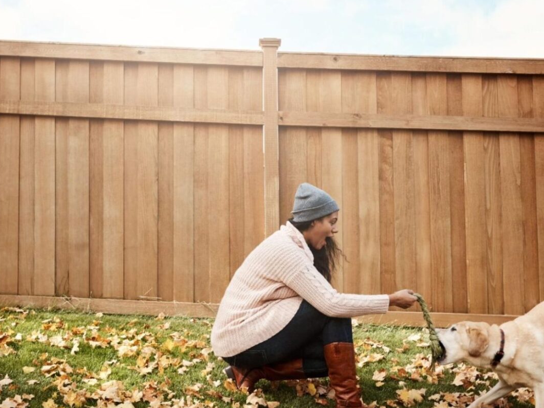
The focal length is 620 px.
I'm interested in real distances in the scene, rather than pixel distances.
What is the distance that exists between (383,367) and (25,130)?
4.04m

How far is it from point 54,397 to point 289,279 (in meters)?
1.55

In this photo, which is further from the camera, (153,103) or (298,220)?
(153,103)

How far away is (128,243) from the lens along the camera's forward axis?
19.9ft

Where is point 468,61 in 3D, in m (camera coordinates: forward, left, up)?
(6.34, -1.98, 1.44)

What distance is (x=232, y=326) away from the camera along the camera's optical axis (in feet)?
12.5

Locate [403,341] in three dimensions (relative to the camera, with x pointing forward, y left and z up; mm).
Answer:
(5468, -1152, -1206)

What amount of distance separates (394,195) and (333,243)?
219 cm

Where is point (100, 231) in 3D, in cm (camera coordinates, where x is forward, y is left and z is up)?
(607, 168, -27)

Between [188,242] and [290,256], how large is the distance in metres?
2.62

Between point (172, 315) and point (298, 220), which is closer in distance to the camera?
point (298, 220)

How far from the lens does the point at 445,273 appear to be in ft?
20.4

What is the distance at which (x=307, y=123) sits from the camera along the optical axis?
622 cm

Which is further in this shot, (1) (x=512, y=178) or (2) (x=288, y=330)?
(1) (x=512, y=178)

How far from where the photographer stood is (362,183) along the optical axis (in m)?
6.25

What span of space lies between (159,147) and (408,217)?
101 inches

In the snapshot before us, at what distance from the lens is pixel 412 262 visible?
6.22 m

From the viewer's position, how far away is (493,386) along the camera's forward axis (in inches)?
172

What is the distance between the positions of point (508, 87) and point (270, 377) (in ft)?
13.6

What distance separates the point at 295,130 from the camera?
20.5 feet

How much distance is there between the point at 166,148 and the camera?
243 inches
